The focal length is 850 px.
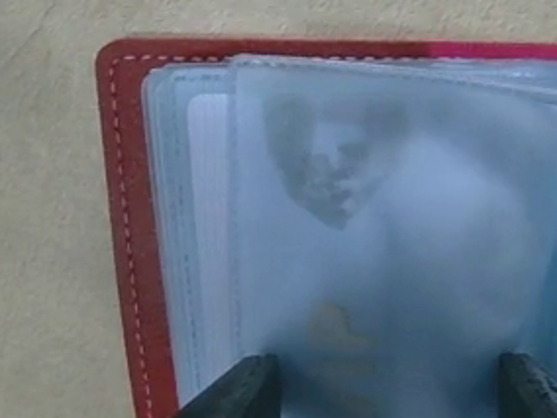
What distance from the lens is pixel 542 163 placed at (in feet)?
0.421

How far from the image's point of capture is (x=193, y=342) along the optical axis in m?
0.160

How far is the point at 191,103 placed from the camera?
0.145 metres

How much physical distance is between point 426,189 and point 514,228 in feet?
0.051

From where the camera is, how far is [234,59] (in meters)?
0.145

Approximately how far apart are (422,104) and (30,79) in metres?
0.075

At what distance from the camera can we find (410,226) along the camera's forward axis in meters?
0.138

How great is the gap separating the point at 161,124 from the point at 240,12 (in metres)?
0.023

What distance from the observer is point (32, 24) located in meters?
0.160

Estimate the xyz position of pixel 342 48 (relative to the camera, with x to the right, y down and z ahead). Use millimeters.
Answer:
(11, -27, 144)

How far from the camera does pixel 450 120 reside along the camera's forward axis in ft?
0.428

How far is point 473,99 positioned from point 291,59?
0.031m

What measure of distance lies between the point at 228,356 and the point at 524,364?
54 mm

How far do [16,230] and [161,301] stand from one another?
3.5cm

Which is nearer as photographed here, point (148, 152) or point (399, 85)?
point (399, 85)

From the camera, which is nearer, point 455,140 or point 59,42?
point 455,140

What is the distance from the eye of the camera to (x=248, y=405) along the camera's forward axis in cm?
11.5

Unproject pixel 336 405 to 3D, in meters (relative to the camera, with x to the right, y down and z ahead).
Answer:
(0.011, 0.035, 0.152)

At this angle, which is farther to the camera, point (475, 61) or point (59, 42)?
point (59, 42)

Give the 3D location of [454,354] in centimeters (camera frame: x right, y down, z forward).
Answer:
(3.0, 2.5, 14.3)

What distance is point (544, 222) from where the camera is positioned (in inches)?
5.17
